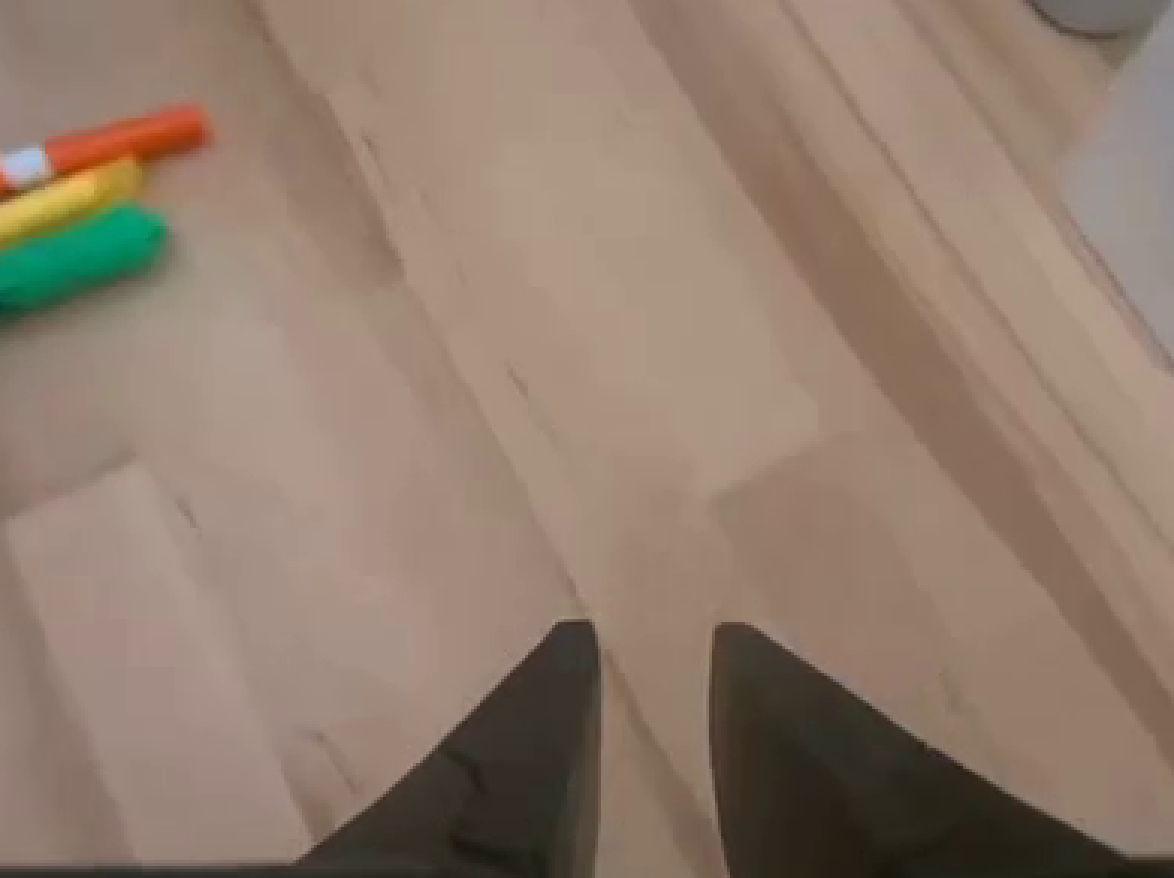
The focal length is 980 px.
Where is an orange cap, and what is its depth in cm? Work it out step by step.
Pixel: (164, 131)
Edges: (50, 159), (205, 121)
Span in the image = sqrt((205 - 50)^2 + (159 - 121)^2) = 160 px
True span: about 4.6 cm
Distance from the camera = focal length * true span / span in the image = 980 * 4.6 / 160 = 28.2 cm
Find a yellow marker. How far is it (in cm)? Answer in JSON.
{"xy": [64, 203], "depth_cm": 28.5}
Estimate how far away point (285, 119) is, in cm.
30.9
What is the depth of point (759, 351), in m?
0.30
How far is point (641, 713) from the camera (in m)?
0.27
